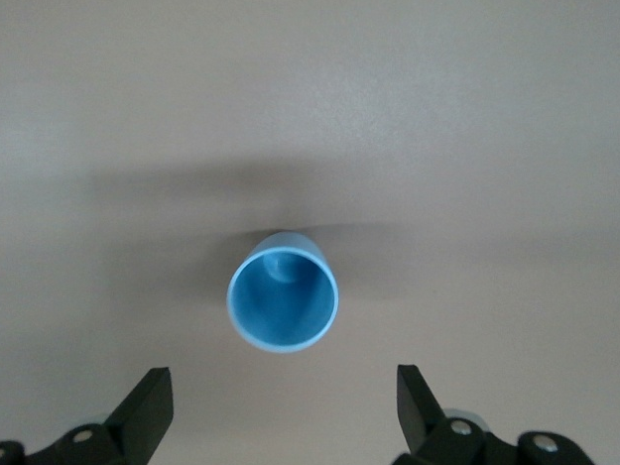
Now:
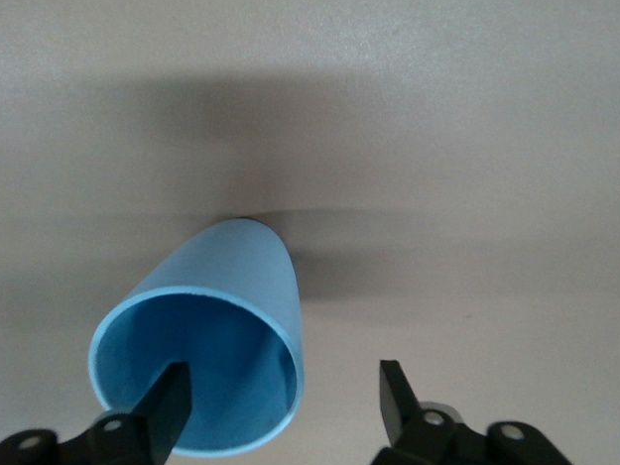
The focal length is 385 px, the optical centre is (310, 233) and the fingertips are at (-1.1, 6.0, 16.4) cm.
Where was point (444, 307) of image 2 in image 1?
[418, 286]
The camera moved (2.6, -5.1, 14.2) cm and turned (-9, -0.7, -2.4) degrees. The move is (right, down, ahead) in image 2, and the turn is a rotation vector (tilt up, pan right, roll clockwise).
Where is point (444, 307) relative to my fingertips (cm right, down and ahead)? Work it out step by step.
Same point in image 1: (418, 286)
Lens distortion: small
Corrected for the turn = (418, 286) rotated by (9, 0.7, 2.4) degrees = (421, 230)
Shift in y = 230 − 307 = -77 px
Pixels from centre = 230 − 233 = -3 px
Depth = (focal length × move down − pixels from centre × move ahead) / shift = (385 × (-5.1) − (-3) × 14.2) / (-77) = (-1963.5 − (-42.6)) / (-77) = -1920.9 / (-77) = 24.9 cm
Right of the camera = (x − centre x) × depth / focal length = (444 − 310) × 24.9 / 385 = 8.7 cm
Down from the camera = (y − centre y) × depth / focal length = (307 − 233) × 24.9 / 385 = 4.8 cm
Offset = (right, down, depth) − fingertips = (8.7, 4.8, 24.9) − (-1.1, 6.0, 16.4) = (9.8, -1.2, 8.5) cm
Would closing now pinch that exact spot? no
